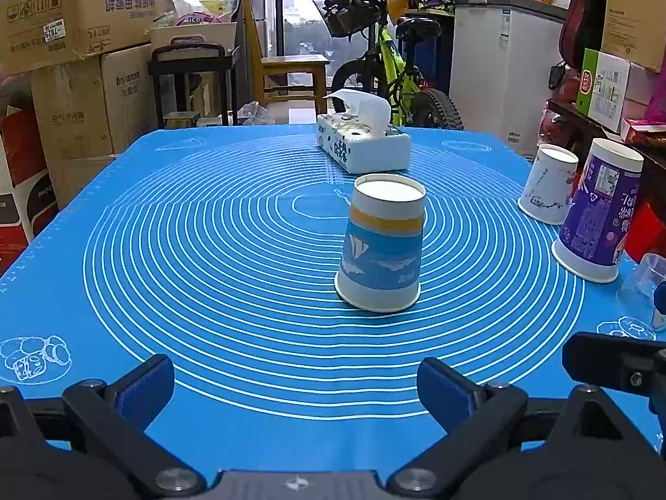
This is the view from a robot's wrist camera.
Say which is more distant from the camera: the blue-and-white paper cup or the blue ringed baking mat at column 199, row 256. The blue ringed baking mat
From the image, estimate how long the blue-and-white paper cup really is. Use millimetres. About 99 millimeters
I'd like to know the width of the blue-and-white paper cup. Use millimetres. About 54 millimeters
Quick check: how far is the blue-and-white paper cup at column 382, row 245 from the counter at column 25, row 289 (millimetres)? About 308 millimeters
At what distance from the camera does the counter appear (millimetres)? About 309 millimeters
